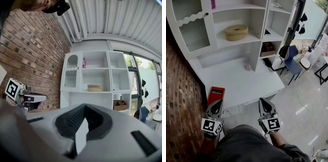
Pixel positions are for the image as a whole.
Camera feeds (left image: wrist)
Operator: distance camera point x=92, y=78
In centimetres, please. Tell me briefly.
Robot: The distance between the lens and point x=92, y=78 is 83.9 centimetres.
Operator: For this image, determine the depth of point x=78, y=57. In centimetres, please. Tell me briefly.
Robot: The depth of point x=78, y=57 is 69.2 centimetres.
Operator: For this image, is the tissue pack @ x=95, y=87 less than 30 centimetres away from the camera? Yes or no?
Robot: No
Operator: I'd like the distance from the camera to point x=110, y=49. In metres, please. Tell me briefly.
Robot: Point x=110, y=49 is at a depth of 0.937 metres.
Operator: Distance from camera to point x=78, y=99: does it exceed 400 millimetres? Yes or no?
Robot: Yes
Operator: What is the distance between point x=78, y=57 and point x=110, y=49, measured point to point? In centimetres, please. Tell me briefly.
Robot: The vector from point x=78, y=57 to point x=110, y=49 has a length of 92.0 centimetres.
